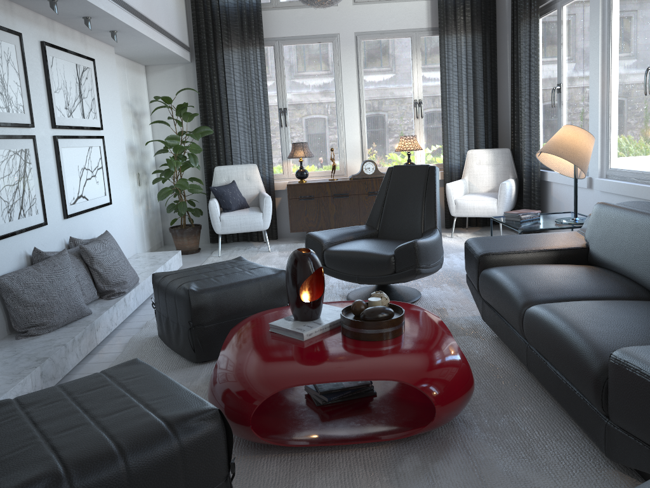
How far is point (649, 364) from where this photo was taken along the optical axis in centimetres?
143

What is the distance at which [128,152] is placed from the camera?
16.9 ft

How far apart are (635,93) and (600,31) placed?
600 millimetres

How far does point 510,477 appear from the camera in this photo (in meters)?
1.66

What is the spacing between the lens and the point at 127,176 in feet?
15.7

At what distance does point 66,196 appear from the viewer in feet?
11.8

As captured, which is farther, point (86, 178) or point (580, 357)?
point (86, 178)

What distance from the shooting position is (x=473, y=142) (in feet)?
19.1

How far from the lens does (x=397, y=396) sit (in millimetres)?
2212

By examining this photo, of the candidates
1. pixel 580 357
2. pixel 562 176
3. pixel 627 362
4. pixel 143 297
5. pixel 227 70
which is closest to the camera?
pixel 627 362

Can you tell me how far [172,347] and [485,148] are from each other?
13.4 feet

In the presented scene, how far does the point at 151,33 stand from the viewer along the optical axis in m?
4.41

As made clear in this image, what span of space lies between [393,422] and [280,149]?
14.1 ft

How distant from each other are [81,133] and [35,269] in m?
1.32

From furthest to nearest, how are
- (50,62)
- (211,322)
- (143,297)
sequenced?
(143,297), (50,62), (211,322)

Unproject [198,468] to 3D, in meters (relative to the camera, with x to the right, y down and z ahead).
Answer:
(-0.31, 0.61, 1.39)

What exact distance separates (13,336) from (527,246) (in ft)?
8.75

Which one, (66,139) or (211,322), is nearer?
(211,322)

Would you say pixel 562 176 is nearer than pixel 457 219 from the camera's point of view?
Yes

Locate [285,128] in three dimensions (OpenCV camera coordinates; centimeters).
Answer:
(-41, -98, 592)

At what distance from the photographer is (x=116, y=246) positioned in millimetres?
3682

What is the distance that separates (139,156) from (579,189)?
3.99 meters

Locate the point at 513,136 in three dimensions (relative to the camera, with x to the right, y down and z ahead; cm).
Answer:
(189, -85, 565)
